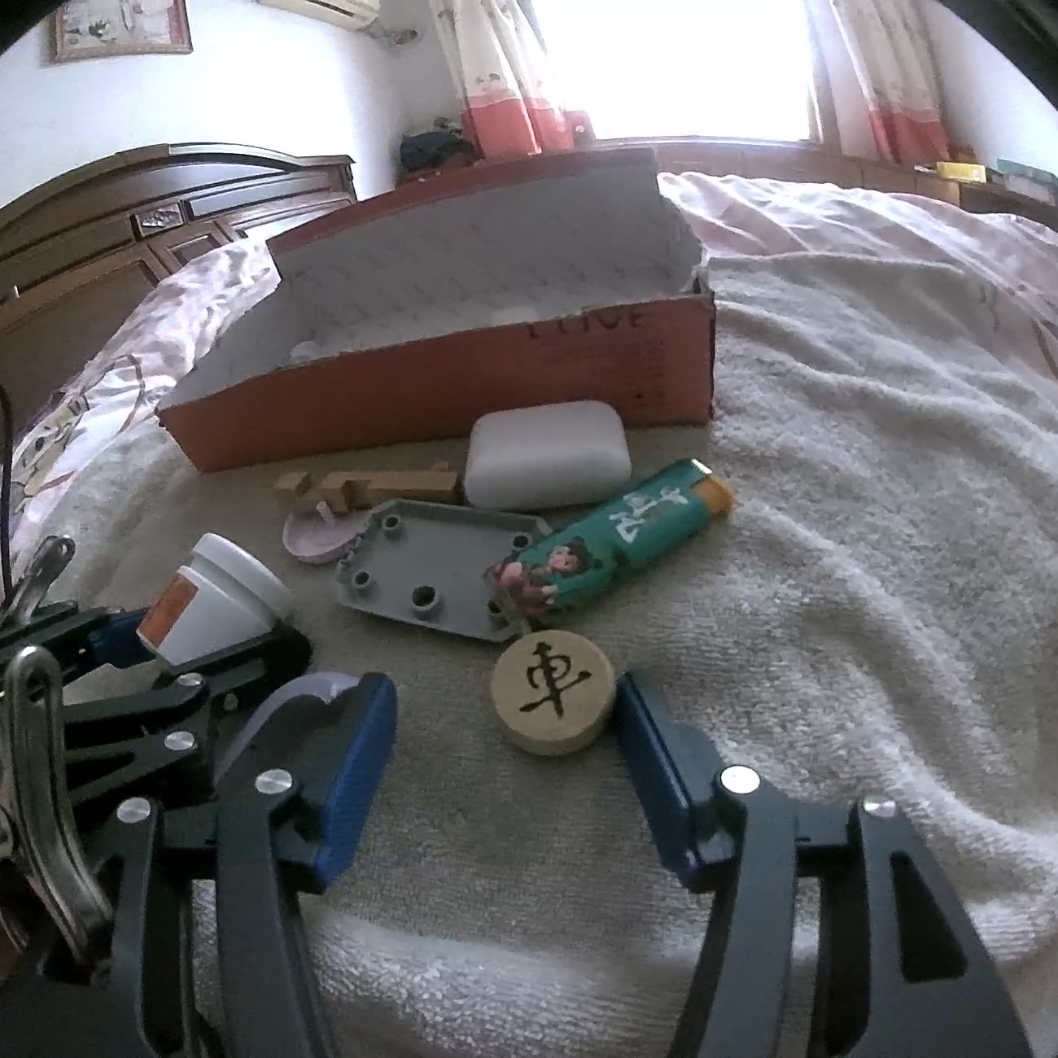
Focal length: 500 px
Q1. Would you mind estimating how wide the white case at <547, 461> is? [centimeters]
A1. Around 5.4 centimeters

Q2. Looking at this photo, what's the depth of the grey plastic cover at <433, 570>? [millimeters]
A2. Around 154 millimeters

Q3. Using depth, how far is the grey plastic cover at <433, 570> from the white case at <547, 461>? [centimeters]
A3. Around 5.0 centimeters

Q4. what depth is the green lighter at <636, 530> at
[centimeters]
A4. Around 13.6 centimeters

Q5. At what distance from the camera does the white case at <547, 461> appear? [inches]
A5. Around 6.1 inches

